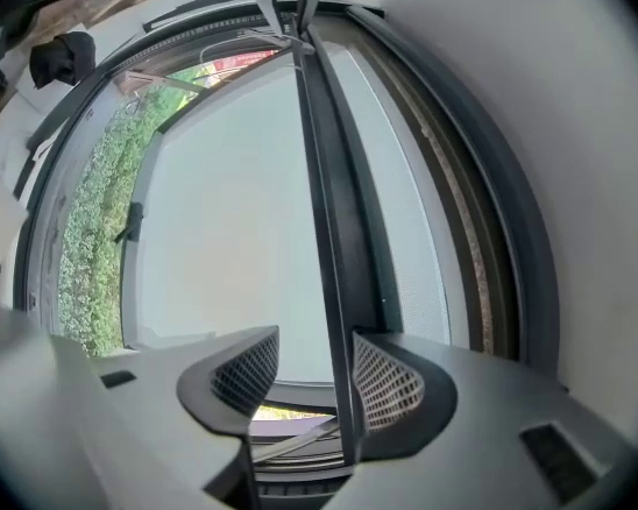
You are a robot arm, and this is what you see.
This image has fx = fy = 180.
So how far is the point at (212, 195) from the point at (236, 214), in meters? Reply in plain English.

Going straight from the point at (212, 195) to the point at (236, 214) covers 0.098 meters.

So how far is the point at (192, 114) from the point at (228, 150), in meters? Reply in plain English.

Going straight from the point at (192, 114) to the point at (228, 150) covers 0.348 meters.

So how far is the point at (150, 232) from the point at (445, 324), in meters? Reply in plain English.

Going straight from the point at (150, 232) to the point at (445, 324) covers 0.711 meters.

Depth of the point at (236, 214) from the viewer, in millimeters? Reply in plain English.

From the lens, the point at (236, 214) is about 313 millimeters away.

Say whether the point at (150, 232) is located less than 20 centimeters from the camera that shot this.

No

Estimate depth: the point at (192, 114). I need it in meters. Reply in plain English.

The distance from the camera to the point at (192, 114) is 0.427 meters.

